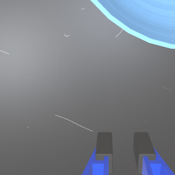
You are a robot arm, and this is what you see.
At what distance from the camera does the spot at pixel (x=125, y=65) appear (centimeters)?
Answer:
19
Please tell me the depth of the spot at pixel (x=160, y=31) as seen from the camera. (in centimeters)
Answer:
14
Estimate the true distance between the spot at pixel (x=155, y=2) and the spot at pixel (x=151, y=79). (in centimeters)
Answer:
7
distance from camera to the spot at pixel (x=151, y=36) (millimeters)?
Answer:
133
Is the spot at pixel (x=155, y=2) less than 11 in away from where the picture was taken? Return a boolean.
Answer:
True
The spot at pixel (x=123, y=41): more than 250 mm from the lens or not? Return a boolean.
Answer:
False
